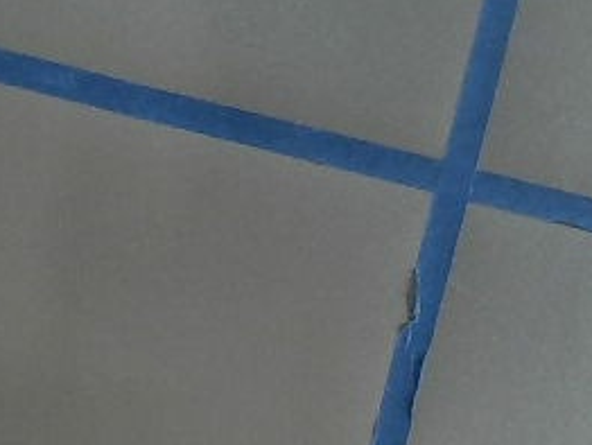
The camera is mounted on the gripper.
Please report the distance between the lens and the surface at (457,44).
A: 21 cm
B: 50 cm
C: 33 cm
C
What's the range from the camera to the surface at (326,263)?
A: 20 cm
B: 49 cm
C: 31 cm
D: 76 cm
C
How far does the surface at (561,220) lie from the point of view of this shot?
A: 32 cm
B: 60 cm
A
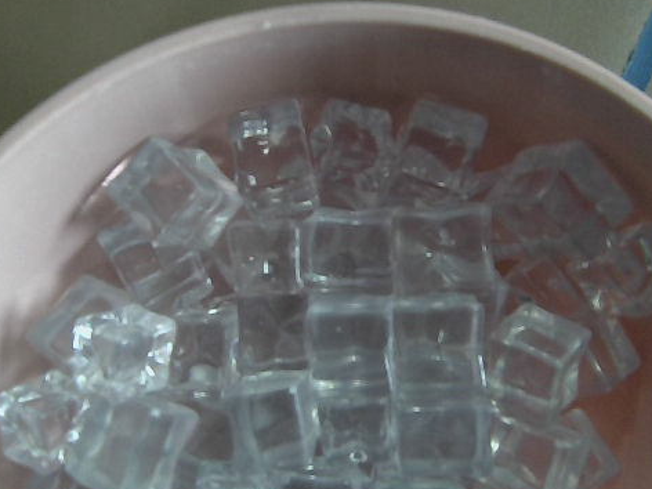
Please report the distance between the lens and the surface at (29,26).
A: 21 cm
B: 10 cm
A
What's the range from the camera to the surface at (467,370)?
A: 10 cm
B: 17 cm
B
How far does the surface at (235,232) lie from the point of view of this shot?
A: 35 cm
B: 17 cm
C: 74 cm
B
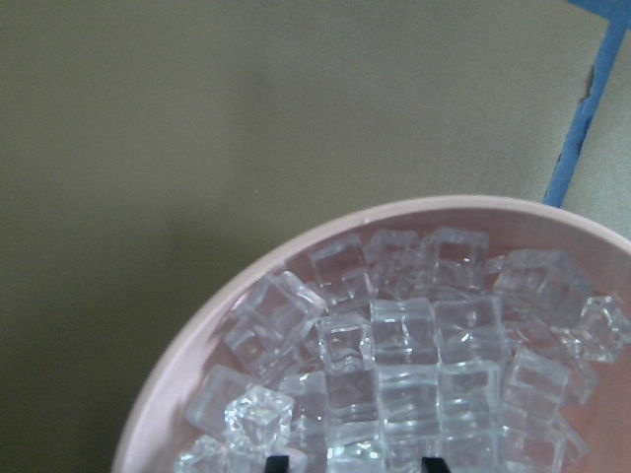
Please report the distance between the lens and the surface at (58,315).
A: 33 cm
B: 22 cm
B
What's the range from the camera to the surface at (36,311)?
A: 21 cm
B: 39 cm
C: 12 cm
A
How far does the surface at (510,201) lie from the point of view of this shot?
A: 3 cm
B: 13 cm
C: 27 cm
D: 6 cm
B
